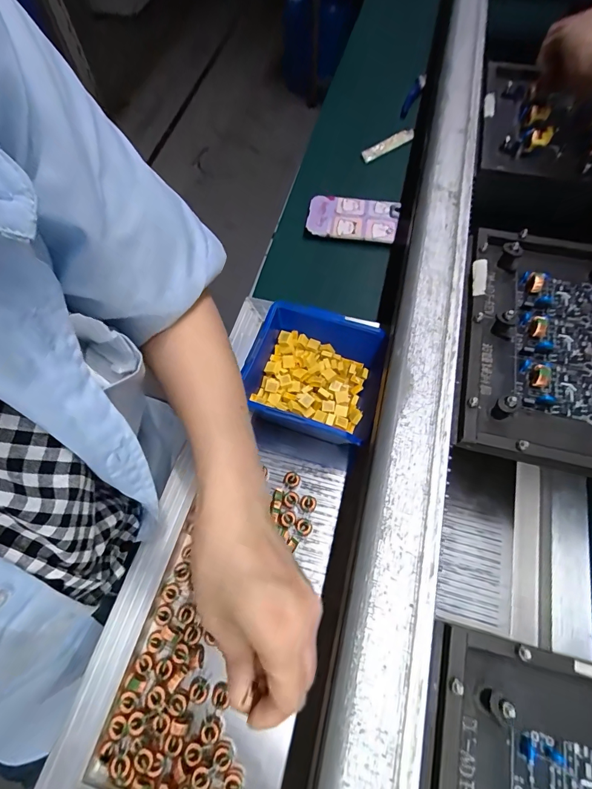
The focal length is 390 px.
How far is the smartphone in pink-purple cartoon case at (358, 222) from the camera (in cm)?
53.6
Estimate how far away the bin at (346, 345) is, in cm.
39.6
